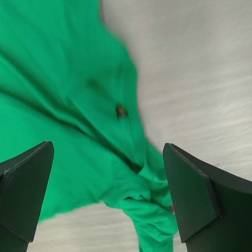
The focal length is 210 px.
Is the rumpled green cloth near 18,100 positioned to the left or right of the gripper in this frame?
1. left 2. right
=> 1
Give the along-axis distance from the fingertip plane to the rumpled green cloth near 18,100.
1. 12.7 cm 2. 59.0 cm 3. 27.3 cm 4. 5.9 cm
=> 1
